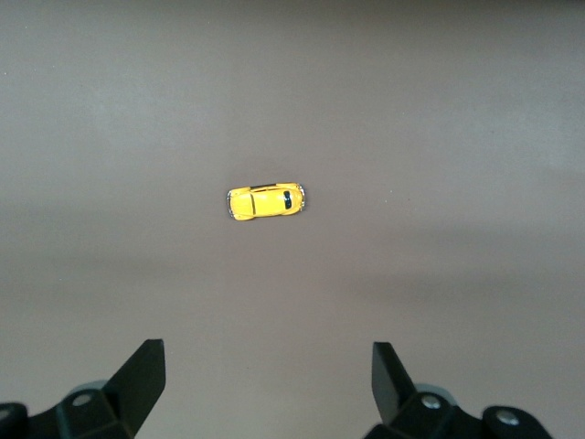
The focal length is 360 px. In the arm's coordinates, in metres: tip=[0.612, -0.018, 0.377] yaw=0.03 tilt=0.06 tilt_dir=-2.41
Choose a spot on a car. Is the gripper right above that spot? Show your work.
Car: at (266, 202)
Where the gripper would land: (295, 222)
Error right in the image ~ -0.040 m
Error up in the image ~ 0.034 m
Image right, in the arm's axes = (cos(yaw), sin(yaw)) = (cos(0.03), sin(0.03)) = (1.000, 0.030)
Image up, in the arm's axes = (-sin(yaw), cos(yaw)) = (-0.030, 1.000)
Move = error right * image right + error up * image up = -0.040 * (1.000, 0.030) + 0.034 * (-0.030, 1.000) = (-0.041, 0.033) m
Goal = tip + move = (0.612, -0.018) + (-0.041, 0.033) = (0.571, 0.015) m
Length of the move = sqrt((-0.041)**2 + 0.033**2) = 0.053 m
Lined up (within 0.02 m)? 0.053 >= 0.02, so no
